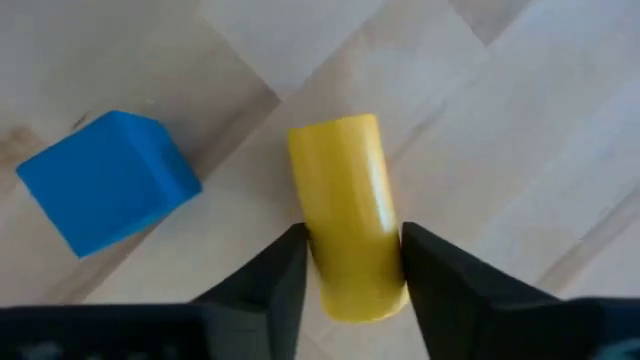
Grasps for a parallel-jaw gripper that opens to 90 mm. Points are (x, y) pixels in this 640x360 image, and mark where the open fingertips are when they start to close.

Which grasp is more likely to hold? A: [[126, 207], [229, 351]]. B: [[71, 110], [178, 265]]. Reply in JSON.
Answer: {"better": "B", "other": "finger_hits_object"}

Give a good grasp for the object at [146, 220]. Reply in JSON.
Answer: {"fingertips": [[112, 105], [189, 239]]}

